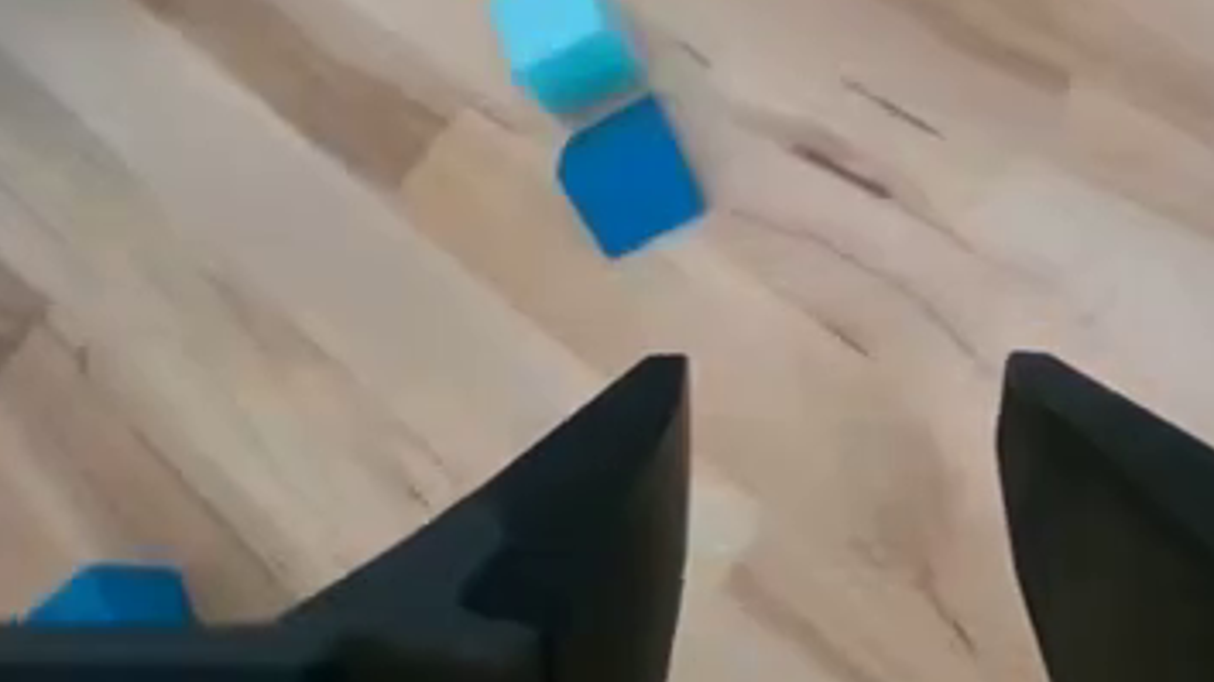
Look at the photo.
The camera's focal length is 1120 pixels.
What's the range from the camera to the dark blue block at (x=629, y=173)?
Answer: 29.5 centimeters
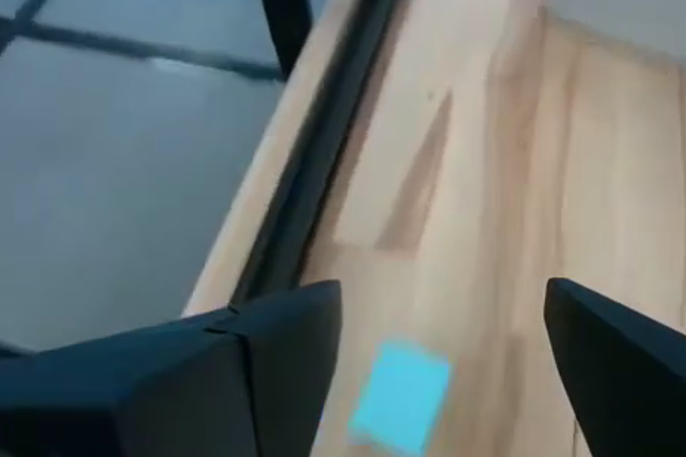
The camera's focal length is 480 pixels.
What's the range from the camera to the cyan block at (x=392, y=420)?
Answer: 18.8 centimeters
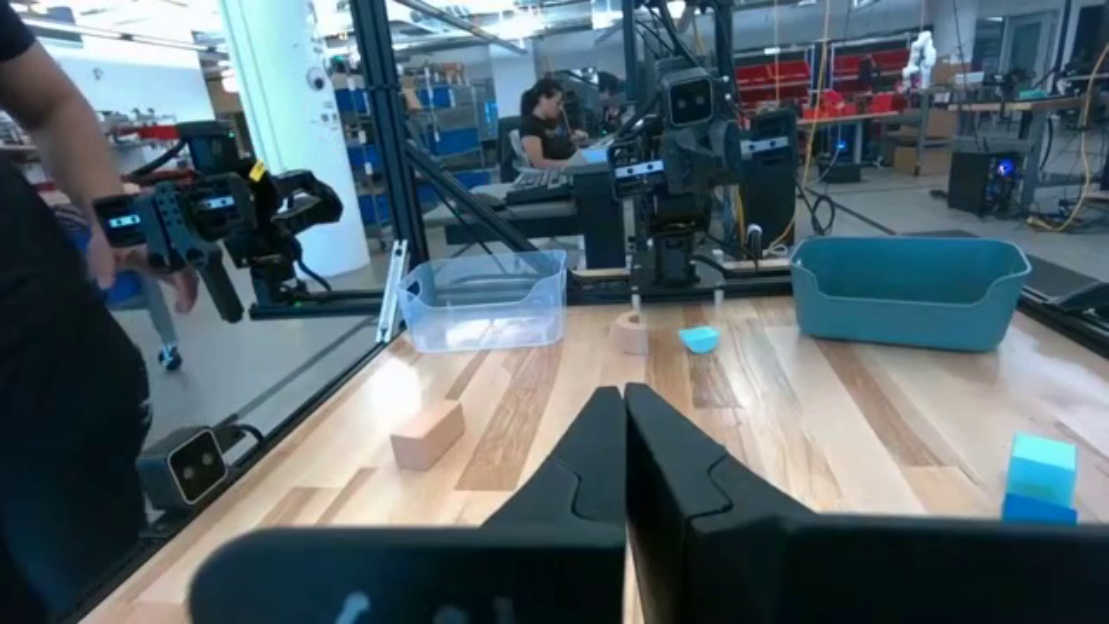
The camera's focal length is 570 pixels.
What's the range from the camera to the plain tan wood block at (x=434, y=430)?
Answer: 44.1 centimeters
